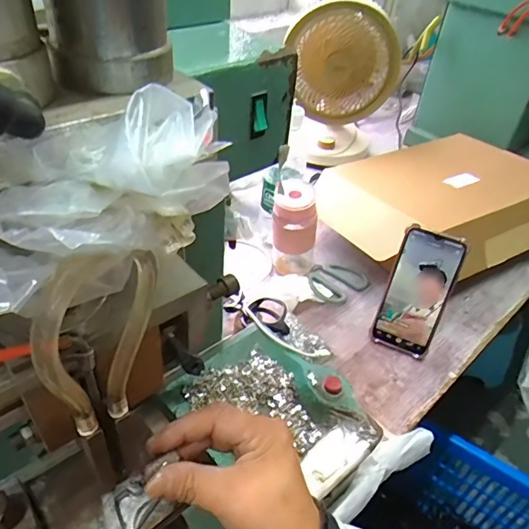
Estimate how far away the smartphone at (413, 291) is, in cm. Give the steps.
Edge pixels: (439, 234), (397, 350)
Physical span across the view ~ 16.2 cm
Span in the image = sqrt((439 - 397)**2 + (350 - 234)**2) = 123 px
Focal length ~ 460 px
Depth = focal length * physical span / span in the image = 460 * 16.2 / 123 = 60.6 cm
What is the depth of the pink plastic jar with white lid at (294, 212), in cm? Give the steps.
Edge pixels: (294, 178), (294, 255)
Physical span across the view ~ 11.1 cm
Span in the image = 255 - 178 = 77 px
Depth = focal length * physical span / span in the image = 460 * 11.1 / 77 = 66.3 cm
